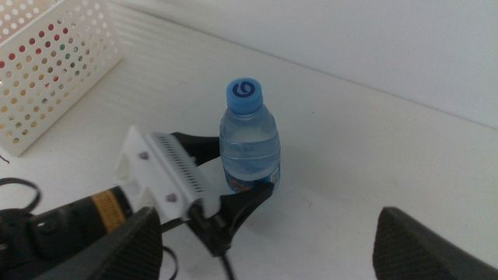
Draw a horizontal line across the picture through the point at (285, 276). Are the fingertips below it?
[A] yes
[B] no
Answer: [B] no
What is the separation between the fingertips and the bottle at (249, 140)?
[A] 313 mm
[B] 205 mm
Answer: [B] 205 mm
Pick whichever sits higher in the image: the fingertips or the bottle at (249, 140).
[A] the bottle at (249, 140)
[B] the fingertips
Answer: [A] the bottle at (249, 140)
